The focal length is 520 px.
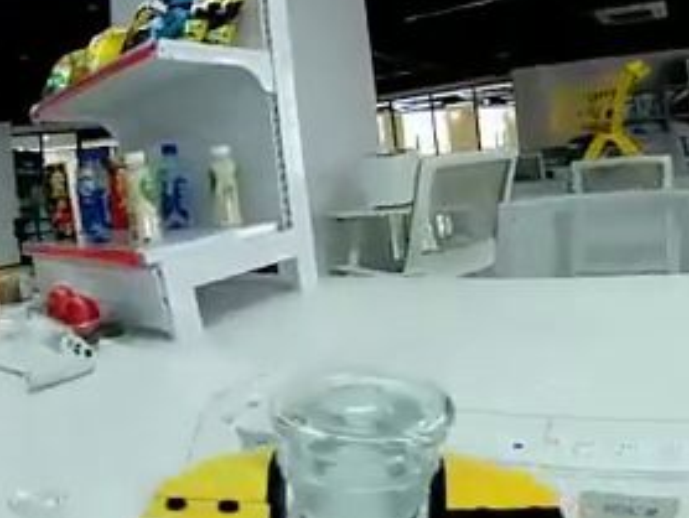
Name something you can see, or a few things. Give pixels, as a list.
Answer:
- clear acrylic rack (635, 477)

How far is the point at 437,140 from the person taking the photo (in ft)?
17.638

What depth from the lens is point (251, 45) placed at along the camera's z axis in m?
1.076

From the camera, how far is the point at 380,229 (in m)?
2.816

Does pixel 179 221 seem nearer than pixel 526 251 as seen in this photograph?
No

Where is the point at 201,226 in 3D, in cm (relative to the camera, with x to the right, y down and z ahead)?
(-34.0, -7.3, 121.9)

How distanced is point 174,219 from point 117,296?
13.11 inches

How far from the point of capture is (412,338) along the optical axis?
0.802 metres

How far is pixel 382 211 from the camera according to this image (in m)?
2.780

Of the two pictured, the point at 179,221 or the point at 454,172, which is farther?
the point at 454,172

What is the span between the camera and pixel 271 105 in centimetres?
107.6

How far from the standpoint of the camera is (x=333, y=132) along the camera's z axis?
3215 mm

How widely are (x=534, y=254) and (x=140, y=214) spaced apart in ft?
2.685

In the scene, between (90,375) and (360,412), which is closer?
(360,412)

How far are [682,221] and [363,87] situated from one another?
2915 millimetres

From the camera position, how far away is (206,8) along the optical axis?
1005 mm

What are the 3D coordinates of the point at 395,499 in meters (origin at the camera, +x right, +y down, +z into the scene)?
(0.010, 0.048, 0.096)

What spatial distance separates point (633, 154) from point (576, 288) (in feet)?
5.554
